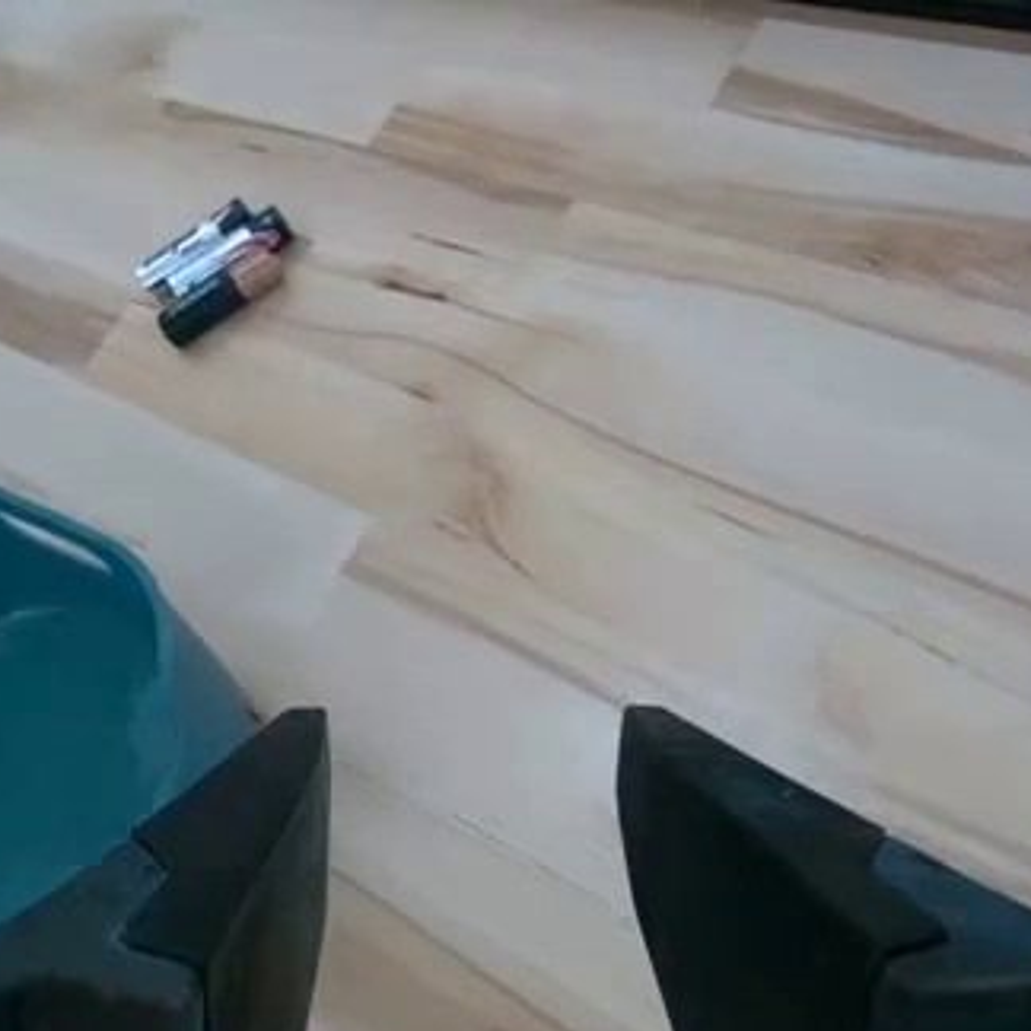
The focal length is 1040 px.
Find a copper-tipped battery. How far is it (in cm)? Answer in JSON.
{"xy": [246, 281], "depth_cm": 38.5}
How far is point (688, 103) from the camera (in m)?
0.36
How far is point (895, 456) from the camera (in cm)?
28.1
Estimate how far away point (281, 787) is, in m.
0.09
